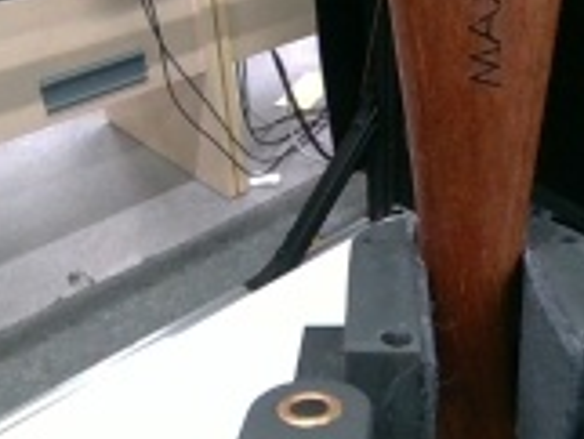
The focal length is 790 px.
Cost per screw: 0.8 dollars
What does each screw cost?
0.8 dollars
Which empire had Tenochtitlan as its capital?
The Aztec Empire
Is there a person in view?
No, nobody is visible.
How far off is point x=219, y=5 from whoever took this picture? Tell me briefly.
The depth is 1.55 meters.
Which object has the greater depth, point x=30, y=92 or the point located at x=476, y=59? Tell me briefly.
Probably point x=30, y=92.
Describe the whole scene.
In the foreground, dark grey jaws sit around a reddish-brown wooden object with dark lettering on it. Below is a white surface, with a black support beside it. Behind that are a grey floor, light wooden furniture and some loose dark cables.
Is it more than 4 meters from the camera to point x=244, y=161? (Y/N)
N
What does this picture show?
A reddish-brown wooden object held between dark grey gripper jaws, above a white surface with a desk and cables in the background.
